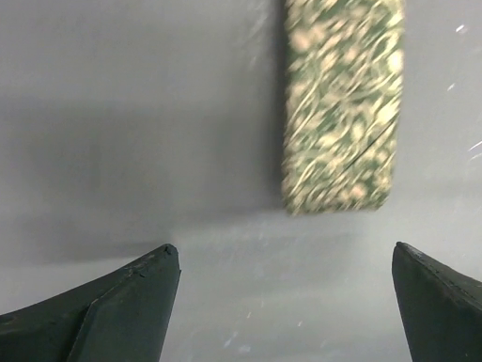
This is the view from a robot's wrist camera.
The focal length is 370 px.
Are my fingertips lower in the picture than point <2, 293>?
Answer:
No
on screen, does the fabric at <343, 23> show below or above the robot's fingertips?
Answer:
Above
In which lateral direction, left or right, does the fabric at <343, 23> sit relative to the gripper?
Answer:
Right
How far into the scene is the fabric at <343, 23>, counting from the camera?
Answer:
11.4 centimetres
